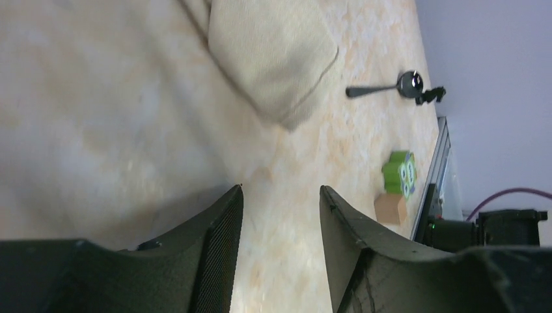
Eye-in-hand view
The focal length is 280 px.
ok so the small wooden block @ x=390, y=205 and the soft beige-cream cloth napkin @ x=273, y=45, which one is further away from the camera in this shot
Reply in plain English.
Out of the small wooden block @ x=390, y=205 and the soft beige-cream cloth napkin @ x=273, y=45, the one further from the camera is the small wooden block.
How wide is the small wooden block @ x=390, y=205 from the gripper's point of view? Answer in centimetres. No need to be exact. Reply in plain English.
The physical width of the small wooden block @ x=390, y=205 comes out to 3cm.
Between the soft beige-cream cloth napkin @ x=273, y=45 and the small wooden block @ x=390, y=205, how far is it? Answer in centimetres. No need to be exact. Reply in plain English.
Measured point to point, the small wooden block @ x=390, y=205 and the soft beige-cream cloth napkin @ x=273, y=45 are 22cm apart.
